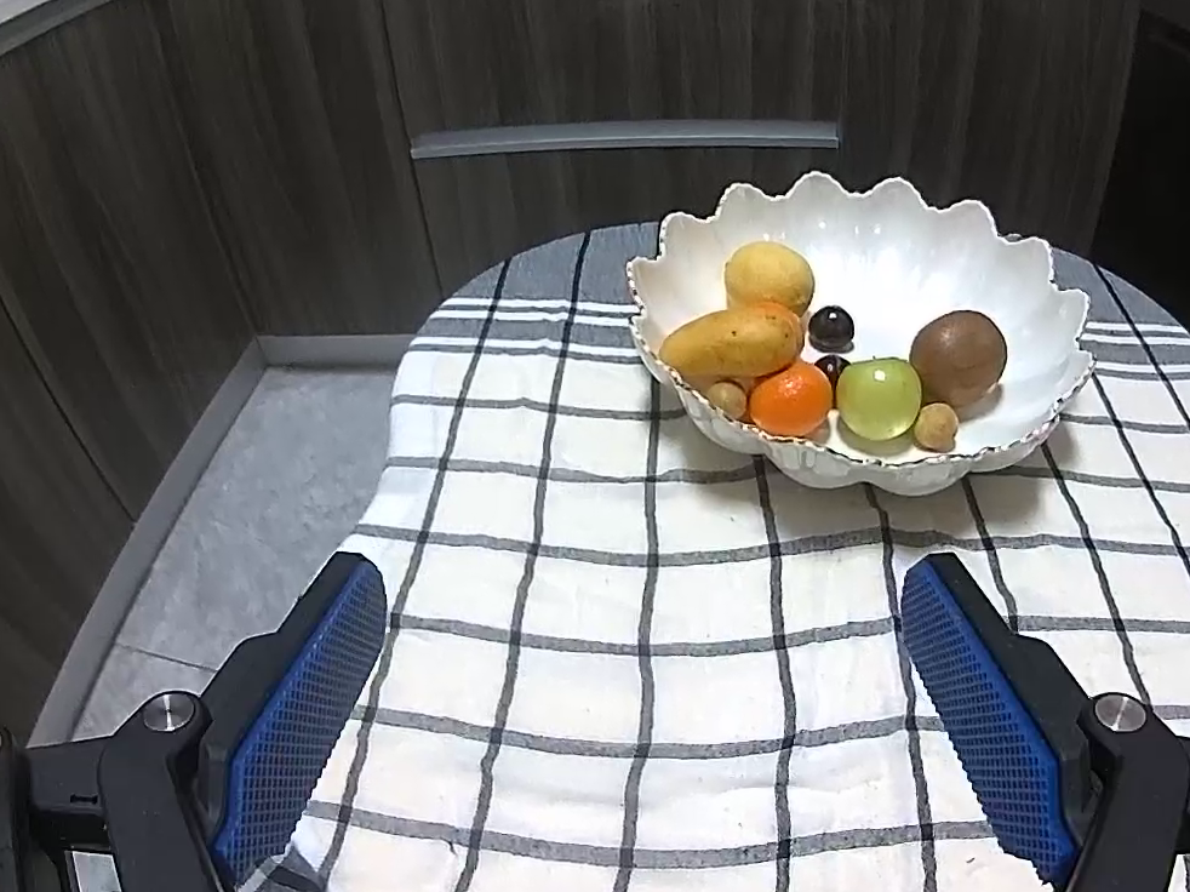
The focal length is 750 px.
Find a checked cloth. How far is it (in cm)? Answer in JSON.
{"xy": [641, 830], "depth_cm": 25.1}
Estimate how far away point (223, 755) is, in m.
0.063
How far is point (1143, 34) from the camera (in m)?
0.725
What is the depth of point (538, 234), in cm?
104.6
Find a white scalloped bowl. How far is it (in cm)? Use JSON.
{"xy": [897, 262], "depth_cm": 51.4}
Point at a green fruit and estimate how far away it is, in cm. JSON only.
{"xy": [877, 393], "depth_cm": 38.3}
